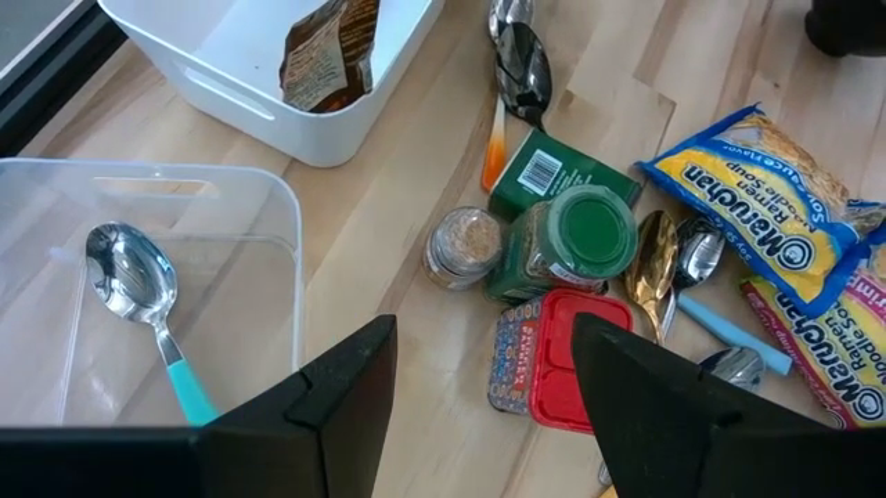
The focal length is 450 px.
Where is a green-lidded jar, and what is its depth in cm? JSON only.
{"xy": [571, 241], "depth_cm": 19.7}
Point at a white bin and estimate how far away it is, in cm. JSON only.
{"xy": [211, 40], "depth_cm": 29.8}
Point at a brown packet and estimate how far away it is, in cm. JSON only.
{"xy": [330, 39], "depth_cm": 22.2}
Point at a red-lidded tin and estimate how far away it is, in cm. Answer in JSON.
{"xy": [558, 412], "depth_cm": 20.3}
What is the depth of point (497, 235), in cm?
24.4
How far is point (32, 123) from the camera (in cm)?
26.2
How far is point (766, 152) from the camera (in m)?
0.313
